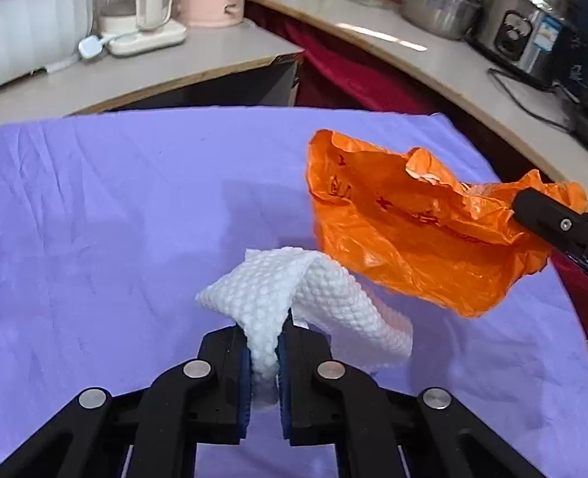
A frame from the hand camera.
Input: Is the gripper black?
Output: Yes, with silver-coloured screws.
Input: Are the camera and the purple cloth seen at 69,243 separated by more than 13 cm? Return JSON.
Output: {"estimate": true}
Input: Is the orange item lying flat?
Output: No, it is crumpled and raised up.
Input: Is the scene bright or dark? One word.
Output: Bright
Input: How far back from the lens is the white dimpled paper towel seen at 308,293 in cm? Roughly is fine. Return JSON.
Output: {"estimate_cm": 11}
